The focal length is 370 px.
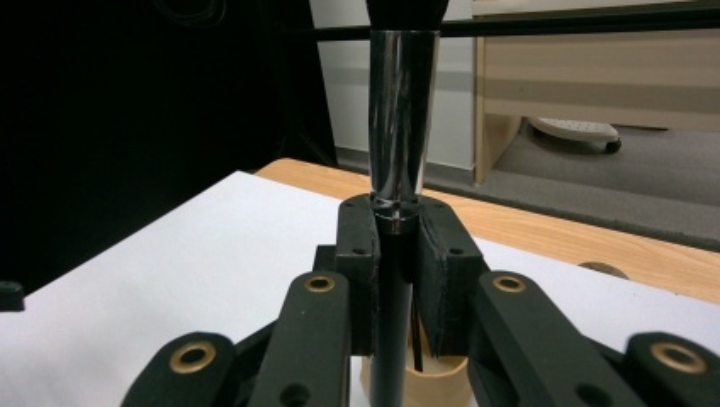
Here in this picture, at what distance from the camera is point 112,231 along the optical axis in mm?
1102

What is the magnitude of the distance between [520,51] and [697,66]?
475 mm

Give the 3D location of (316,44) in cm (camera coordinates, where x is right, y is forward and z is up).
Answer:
(-17.8, 155.3, 67.0)

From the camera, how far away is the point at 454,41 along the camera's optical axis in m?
1.32

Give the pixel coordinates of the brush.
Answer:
[403, 119]

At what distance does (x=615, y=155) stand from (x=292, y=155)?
4.718 ft

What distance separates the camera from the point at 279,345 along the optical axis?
0.178 ft

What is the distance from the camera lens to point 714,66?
1.01m

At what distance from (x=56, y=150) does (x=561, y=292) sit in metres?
1.17

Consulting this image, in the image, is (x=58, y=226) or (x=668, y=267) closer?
(x=668, y=267)

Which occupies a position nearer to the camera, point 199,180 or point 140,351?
point 140,351

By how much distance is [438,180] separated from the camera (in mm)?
1667

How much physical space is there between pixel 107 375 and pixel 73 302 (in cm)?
14.1

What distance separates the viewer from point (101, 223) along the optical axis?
106.8cm

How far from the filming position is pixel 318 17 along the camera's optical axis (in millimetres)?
1488

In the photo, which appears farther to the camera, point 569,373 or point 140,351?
point 140,351

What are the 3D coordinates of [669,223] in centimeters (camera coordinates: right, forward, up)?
(105.7, 124.3, -6.7)

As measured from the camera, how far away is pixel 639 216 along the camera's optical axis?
4.230 feet
